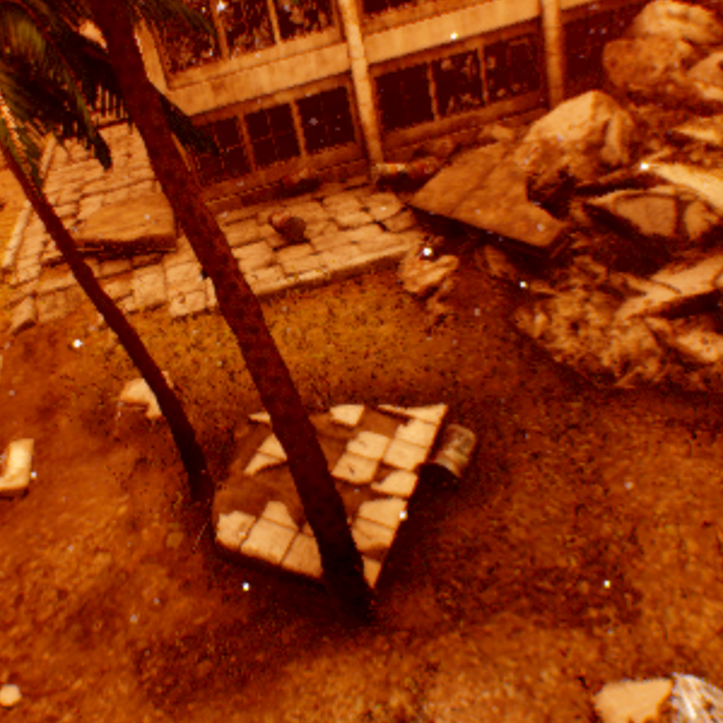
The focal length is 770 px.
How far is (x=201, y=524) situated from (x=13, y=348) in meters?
8.49

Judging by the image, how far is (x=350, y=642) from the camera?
30.5 feet

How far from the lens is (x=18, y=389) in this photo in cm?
1581

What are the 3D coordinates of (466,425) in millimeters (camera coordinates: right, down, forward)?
(1510, 911, 12805)

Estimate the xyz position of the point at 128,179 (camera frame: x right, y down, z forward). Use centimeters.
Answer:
(-778, -608, 2422)

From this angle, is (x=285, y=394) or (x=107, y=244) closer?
(x=285, y=394)

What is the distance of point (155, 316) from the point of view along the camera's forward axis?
605 inches

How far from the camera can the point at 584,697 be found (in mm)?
8361

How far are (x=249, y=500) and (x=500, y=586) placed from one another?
3.28 m

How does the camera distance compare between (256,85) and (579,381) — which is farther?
(256,85)

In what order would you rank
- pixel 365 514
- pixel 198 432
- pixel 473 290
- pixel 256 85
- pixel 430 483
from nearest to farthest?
1. pixel 365 514
2. pixel 430 483
3. pixel 198 432
4. pixel 473 290
5. pixel 256 85

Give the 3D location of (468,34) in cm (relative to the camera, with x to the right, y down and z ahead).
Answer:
(262, -834, 1945)

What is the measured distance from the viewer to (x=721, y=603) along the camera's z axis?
29.9 feet

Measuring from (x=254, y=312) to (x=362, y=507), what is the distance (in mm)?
3799

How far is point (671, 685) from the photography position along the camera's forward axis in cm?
793

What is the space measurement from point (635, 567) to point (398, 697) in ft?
10.1

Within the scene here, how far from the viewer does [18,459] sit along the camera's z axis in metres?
13.2

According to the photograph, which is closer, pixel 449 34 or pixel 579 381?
pixel 579 381

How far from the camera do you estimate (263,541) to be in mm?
9988

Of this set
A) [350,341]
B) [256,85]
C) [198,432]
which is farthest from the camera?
[256,85]

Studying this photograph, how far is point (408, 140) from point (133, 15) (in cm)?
1248

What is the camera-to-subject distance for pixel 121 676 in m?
9.25

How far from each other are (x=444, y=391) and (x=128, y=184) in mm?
15163
